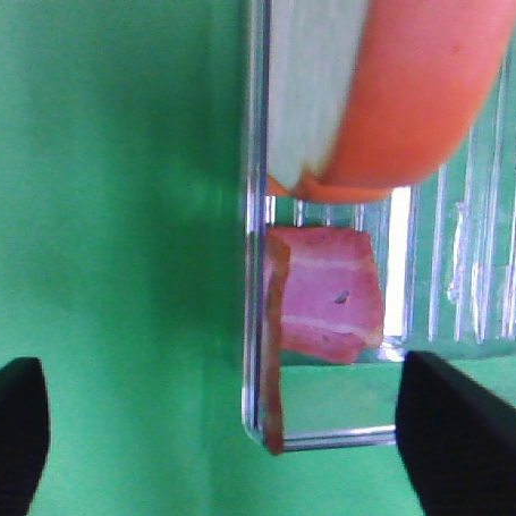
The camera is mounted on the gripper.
[request] is the bacon strip at <326, 295> on the gripper's right side
Answer yes or no.
[reply] yes
[request] With 18 cm more along my pointing direction, would I still be short of the bacon strip at <326, 295>? Answer yes or no.
[reply] no
